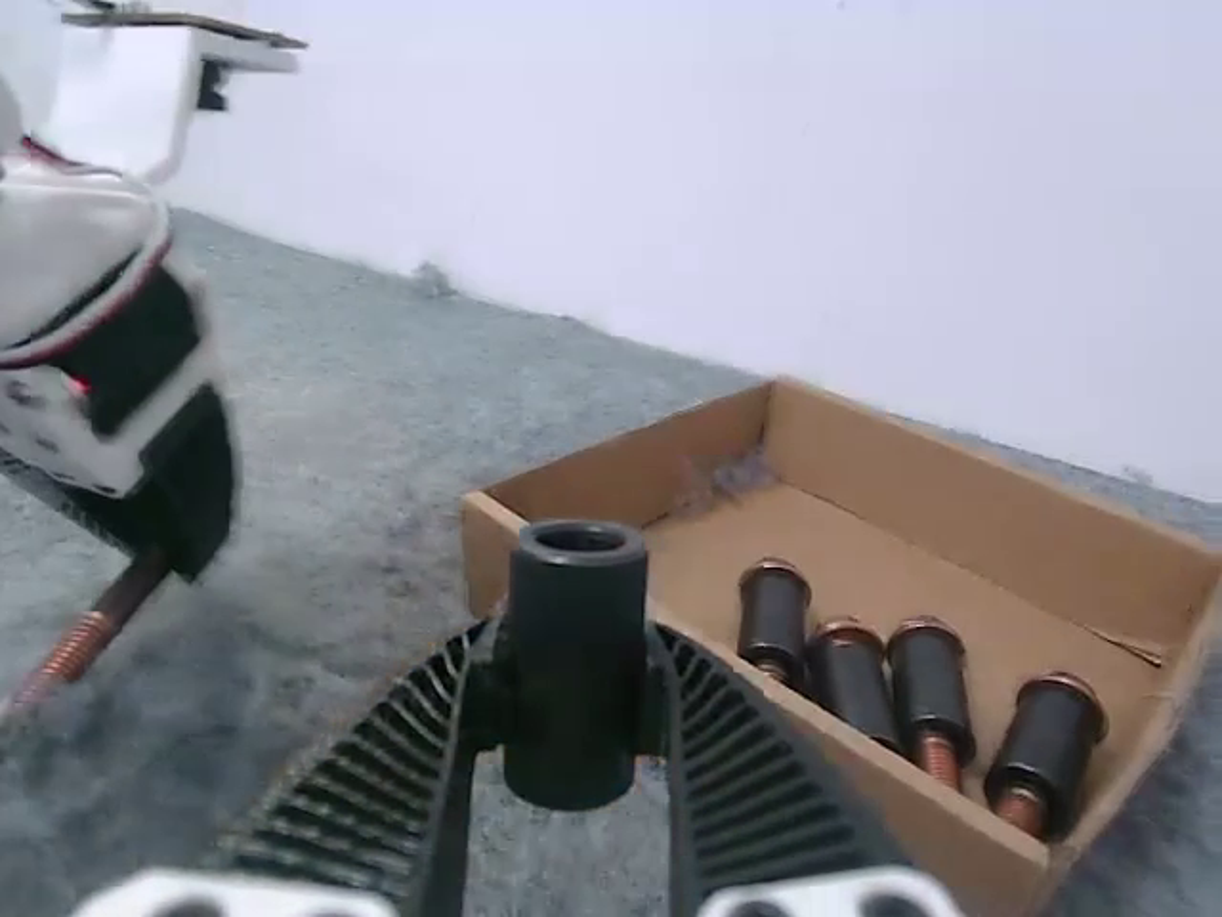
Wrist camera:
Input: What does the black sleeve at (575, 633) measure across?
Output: About 2.1 cm.
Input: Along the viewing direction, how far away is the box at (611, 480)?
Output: About 31.1 cm.
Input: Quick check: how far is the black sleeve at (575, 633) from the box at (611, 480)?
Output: About 19.9 cm.
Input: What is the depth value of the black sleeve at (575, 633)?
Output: About 11.3 cm.
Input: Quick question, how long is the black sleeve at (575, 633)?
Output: About 4.0 cm.
